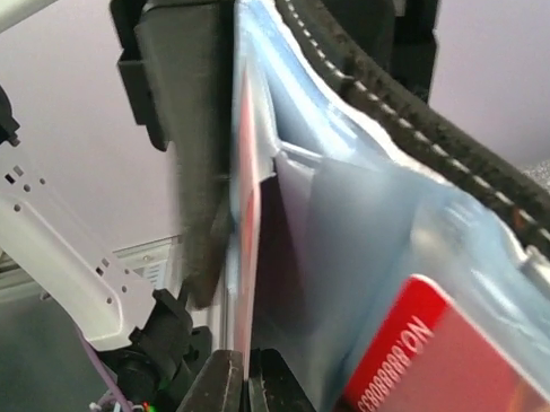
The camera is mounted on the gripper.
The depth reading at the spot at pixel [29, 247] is 36.6 cm.
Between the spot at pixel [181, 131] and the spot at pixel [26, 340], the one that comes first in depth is the spot at pixel [181, 131].
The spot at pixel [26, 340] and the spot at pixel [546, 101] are 81.4 cm apart.
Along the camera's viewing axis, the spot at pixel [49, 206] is 37.6 cm out.
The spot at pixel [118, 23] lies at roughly 15.1 cm from the camera.
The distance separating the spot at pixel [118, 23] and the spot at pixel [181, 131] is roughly 6.5 cm.
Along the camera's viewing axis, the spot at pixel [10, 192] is 35.0 cm out.
